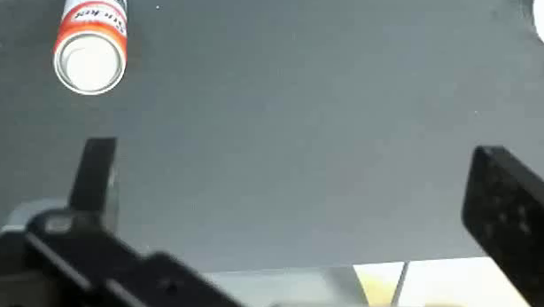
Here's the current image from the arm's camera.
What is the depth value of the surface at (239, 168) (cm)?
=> 71.0 centimetres.
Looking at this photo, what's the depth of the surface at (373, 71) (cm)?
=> 67.3 centimetres.
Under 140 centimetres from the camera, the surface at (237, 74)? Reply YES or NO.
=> YES.
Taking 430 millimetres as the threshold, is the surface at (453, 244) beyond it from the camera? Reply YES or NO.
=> YES.
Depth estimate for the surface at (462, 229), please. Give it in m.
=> 0.826 metres.
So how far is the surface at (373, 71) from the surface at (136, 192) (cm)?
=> 27.9 centimetres.
